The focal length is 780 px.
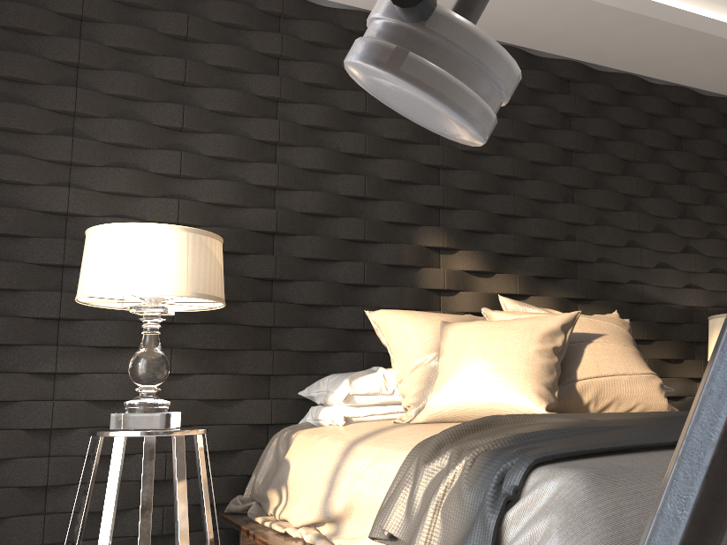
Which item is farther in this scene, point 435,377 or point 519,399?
point 435,377

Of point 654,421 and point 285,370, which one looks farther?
point 285,370

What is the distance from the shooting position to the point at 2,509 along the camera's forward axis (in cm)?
284

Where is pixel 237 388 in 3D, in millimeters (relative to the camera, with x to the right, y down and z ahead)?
(-502, 464, 3192)

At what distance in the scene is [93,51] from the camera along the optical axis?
3183mm

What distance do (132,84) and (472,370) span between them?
181cm

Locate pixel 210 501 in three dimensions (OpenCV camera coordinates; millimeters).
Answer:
(-585, 883, 3085)

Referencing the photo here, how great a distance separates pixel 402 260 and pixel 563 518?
2285mm

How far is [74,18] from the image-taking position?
3212 mm

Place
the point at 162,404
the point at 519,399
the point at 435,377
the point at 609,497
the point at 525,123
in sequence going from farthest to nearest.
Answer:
1. the point at 525,123
2. the point at 435,377
3. the point at 162,404
4. the point at 519,399
5. the point at 609,497

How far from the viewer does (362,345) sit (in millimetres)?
3454

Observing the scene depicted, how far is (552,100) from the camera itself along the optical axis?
4.04 meters

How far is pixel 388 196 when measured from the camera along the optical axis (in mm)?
3588

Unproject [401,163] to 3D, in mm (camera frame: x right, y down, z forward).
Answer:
(178, -505, 3608)

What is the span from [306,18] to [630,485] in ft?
9.14

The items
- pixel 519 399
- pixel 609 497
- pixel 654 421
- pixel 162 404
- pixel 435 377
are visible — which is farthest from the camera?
pixel 435 377

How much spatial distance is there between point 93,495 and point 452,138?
2.93 metres

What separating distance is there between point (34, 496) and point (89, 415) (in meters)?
0.33

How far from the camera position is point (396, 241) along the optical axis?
3.58 m

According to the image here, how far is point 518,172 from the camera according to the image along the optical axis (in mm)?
3856

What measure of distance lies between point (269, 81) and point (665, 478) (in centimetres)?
334

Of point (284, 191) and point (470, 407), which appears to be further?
point (284, 191)

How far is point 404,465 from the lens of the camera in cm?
194
